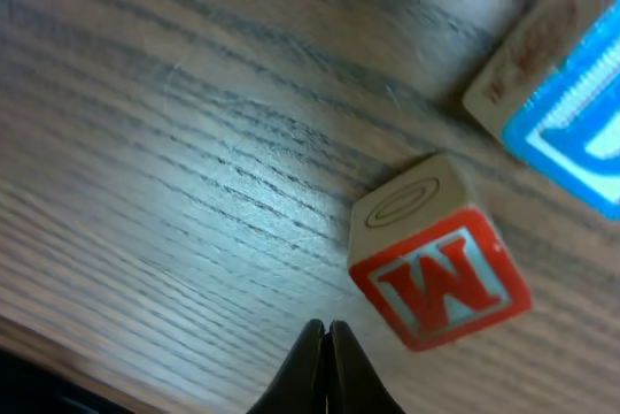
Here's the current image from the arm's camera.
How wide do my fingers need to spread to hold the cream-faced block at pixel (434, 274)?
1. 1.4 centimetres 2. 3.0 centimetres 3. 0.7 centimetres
2.

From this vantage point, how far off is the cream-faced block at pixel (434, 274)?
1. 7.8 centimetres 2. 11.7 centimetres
1.

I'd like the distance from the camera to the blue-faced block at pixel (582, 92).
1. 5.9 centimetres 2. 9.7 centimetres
1.

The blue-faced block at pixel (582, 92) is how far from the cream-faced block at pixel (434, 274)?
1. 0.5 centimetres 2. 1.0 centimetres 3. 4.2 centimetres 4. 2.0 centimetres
3.

